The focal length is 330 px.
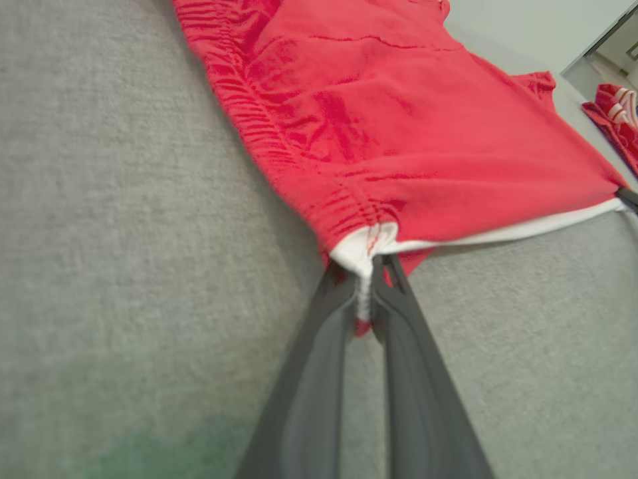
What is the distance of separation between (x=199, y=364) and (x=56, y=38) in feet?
0.39

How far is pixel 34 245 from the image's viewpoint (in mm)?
82

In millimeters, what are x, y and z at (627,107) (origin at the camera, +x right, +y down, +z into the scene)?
(395, -170, 357)

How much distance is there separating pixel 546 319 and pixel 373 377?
0.10 metres

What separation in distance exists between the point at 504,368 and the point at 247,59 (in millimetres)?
167

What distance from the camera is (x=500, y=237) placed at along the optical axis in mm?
154

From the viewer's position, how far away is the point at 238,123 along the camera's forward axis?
11.9cm

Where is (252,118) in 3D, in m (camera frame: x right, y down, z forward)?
(-0.024, -0.046, 0.123)

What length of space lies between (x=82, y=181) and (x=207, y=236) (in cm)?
3.6

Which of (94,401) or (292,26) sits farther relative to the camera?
(292,26)

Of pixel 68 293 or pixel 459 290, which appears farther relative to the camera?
pixel 459 290

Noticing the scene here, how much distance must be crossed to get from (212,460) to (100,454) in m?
0.02

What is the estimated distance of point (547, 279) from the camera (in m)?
0.16

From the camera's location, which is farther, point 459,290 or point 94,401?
point 459,290

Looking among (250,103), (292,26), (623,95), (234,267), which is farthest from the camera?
(623,95)

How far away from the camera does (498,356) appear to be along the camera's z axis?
0.12 metres

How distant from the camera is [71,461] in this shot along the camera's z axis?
68 mm

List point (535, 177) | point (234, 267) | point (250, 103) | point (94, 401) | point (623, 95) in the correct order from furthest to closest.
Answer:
1. point (623, 95)
2. point (535, 177)
3. point (250, 103)
4. point (234, 267)
5. point (94, 401)

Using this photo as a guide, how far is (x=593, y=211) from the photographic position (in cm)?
21.6

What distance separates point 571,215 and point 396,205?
6.22 inches

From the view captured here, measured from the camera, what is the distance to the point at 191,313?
89 mm

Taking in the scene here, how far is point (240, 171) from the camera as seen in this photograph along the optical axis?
11.4 cm

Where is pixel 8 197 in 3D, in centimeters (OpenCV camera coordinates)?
(-7.7, -1.1, 8.5)
